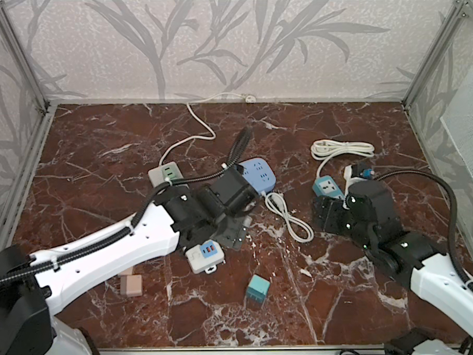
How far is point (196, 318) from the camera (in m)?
0.832
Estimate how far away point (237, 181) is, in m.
0.600
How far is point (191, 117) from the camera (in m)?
1.182
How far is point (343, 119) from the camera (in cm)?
121.5
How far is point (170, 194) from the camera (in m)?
0.558
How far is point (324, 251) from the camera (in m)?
0.932
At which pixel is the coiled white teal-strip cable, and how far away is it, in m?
(323, 149), 1.099 m
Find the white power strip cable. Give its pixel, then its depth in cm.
(194, 139), 115.0 cm
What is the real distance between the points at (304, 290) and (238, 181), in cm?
42.7
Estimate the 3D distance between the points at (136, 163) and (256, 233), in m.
0.391
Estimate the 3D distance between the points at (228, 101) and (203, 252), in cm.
54.8
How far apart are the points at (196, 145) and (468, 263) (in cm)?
74.7
